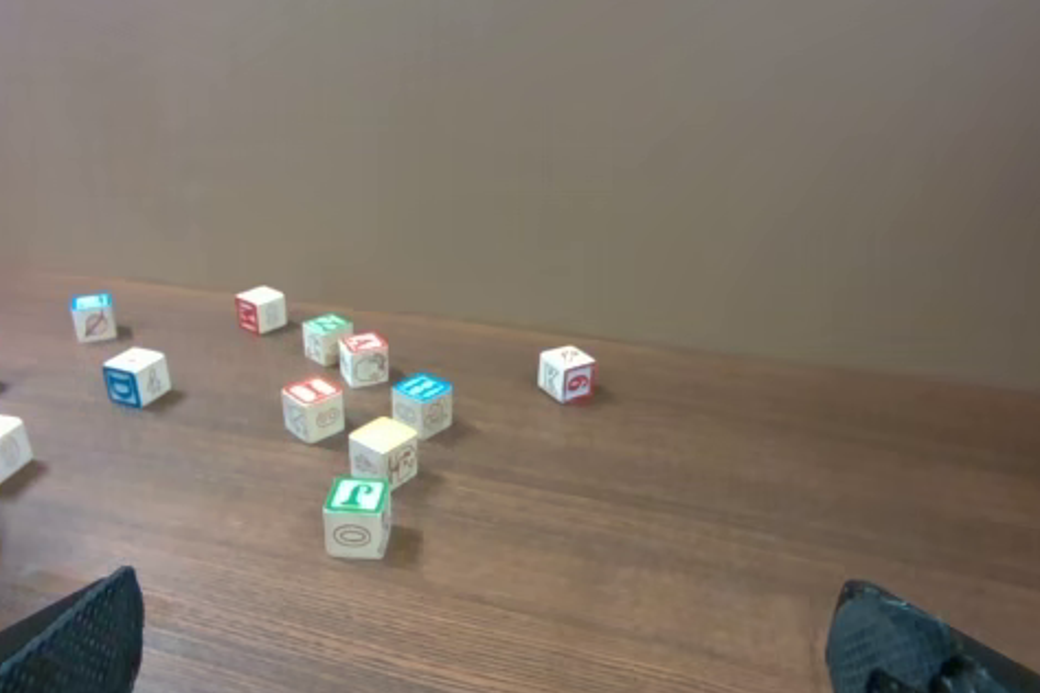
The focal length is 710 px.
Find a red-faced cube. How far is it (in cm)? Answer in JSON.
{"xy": [564, 365], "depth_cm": 51.7}
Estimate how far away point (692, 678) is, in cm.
30.6
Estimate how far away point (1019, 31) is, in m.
0.47
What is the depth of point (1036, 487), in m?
0.45
